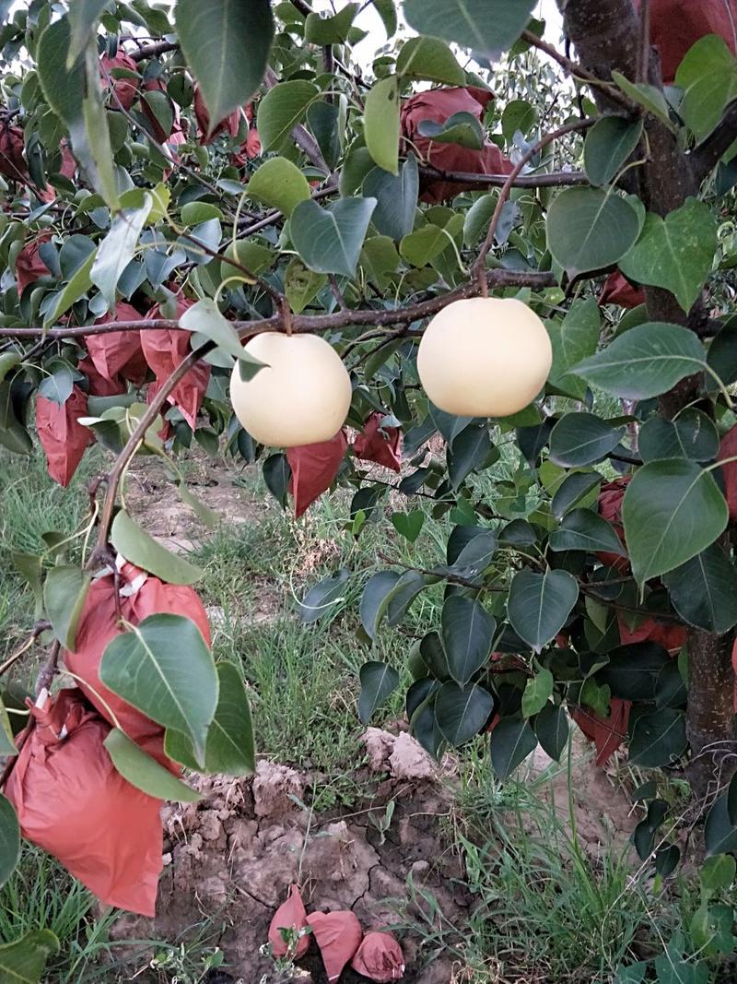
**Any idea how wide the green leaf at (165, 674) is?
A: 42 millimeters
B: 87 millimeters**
B

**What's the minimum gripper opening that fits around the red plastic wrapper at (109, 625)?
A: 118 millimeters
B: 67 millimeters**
A

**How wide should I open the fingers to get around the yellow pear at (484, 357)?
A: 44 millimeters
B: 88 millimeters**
B

